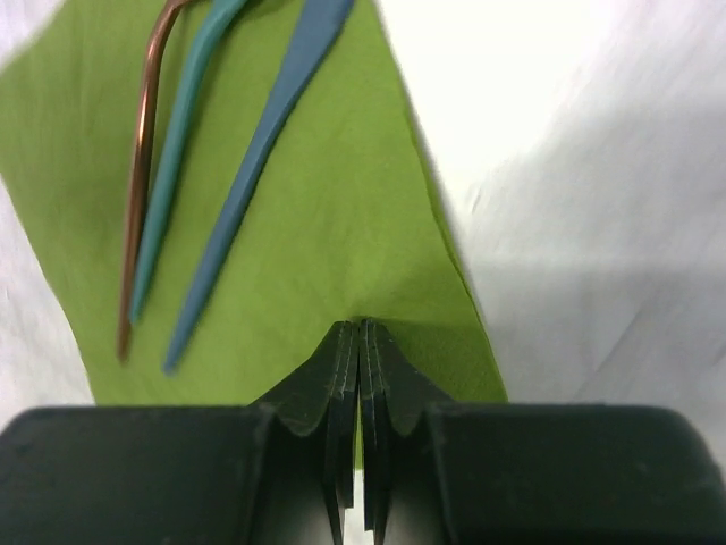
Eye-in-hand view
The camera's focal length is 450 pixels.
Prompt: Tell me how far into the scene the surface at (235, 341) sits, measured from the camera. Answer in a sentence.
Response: From the look of it, the surface at (235, 341) is 177 millimetres from the camera.

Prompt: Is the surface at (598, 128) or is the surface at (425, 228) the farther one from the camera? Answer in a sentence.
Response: Given the surface at (598, 128) and the surface at (425, 228), the farther one from the lens is the surface at (425, 228).

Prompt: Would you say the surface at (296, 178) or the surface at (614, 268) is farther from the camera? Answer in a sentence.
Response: For the surface at (296, 178) versus the surface at (614, 268), the deeper object is the surface at (296, 178).

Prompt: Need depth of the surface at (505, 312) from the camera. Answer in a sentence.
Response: The distance between the lens and the surface at (505, 312) is 132 millimetres.

